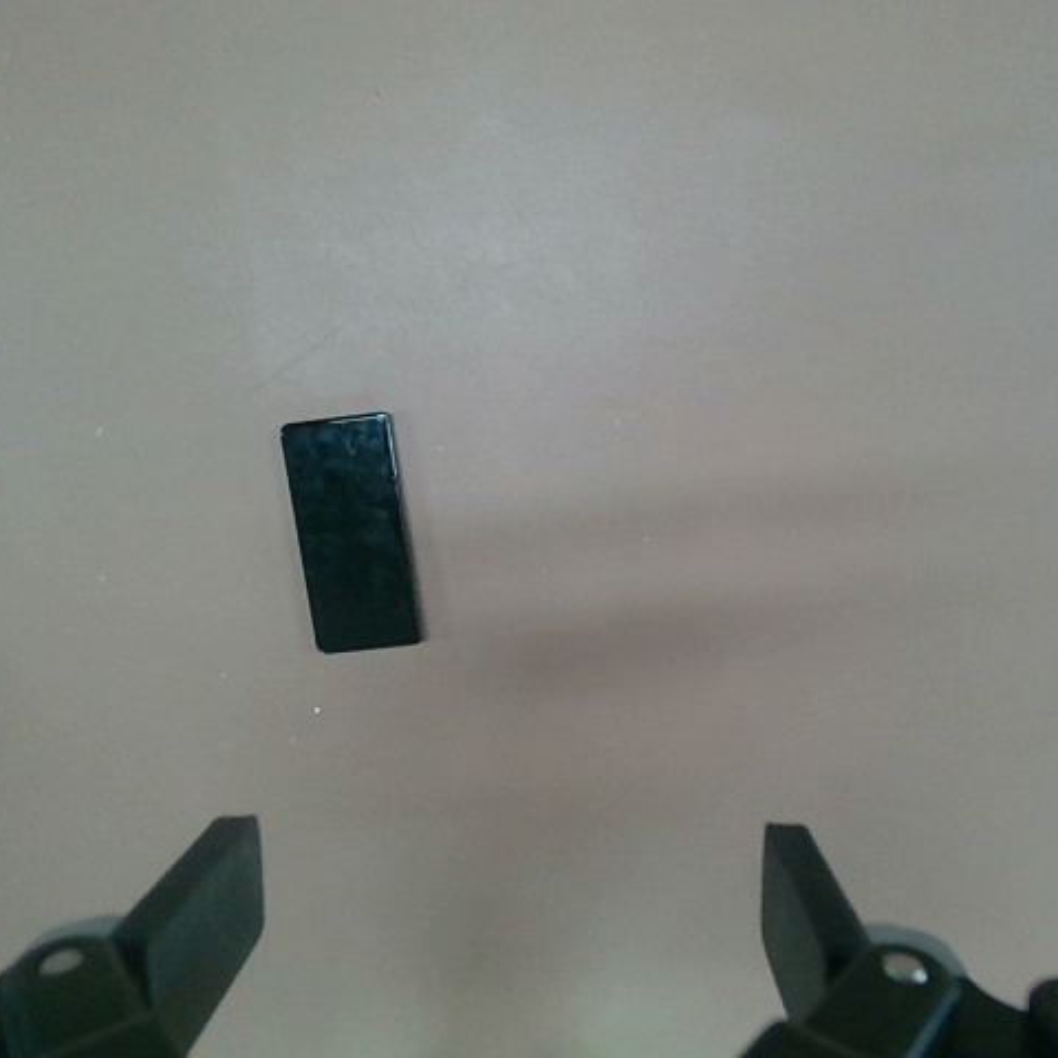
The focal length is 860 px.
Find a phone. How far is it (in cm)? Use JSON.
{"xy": [342, 468], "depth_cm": 56.3}
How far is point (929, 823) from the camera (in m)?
0.621
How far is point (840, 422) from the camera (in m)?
0.565
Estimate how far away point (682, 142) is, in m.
0.530
